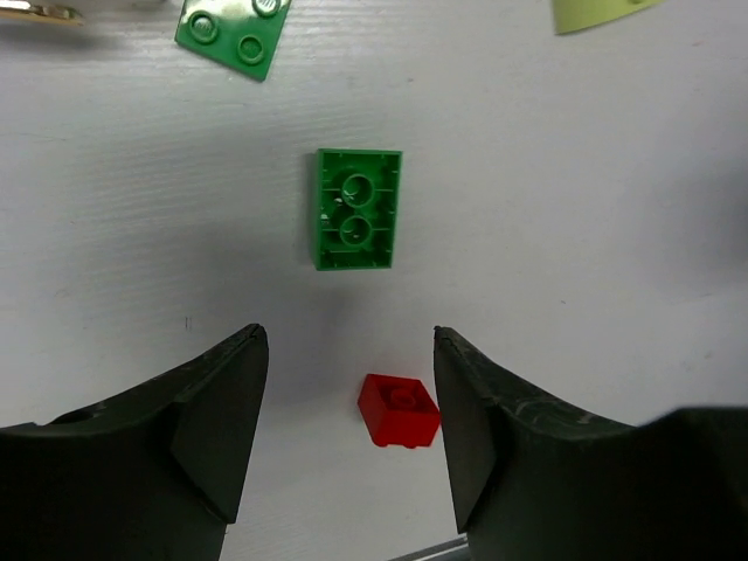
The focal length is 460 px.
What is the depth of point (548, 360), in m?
0.270
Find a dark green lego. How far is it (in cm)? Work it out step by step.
Pixel: (357, 180)
Endpoints: (352, 268), (360, 151)
Span in pixels = √((360 - 352)² + (268 - 151)²) = 117 px
Actual span ≈ 4.6 cm
Distance = focal length · actual span / span in pixels = 460 · 4.6 / 117 = 18.1 cm
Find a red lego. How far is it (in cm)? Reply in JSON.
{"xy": [399, 409], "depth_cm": 21.7}
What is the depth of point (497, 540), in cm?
8.1
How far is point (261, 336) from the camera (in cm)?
14.3
